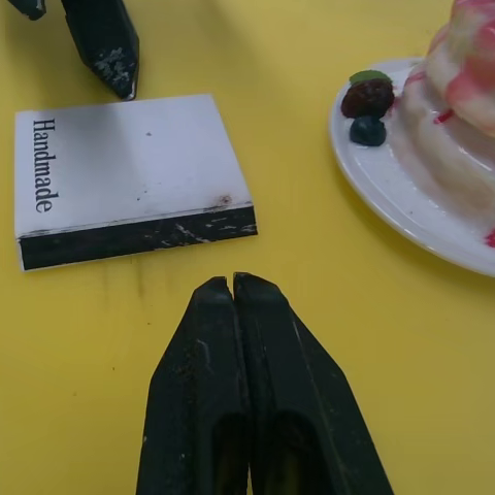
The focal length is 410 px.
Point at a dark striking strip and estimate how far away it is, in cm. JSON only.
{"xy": [45, 248], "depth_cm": 13.5}
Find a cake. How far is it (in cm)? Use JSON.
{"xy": [460, 119], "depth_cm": 13.0}
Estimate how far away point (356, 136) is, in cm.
16.0
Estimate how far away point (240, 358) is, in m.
0.067
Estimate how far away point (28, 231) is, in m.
0.136
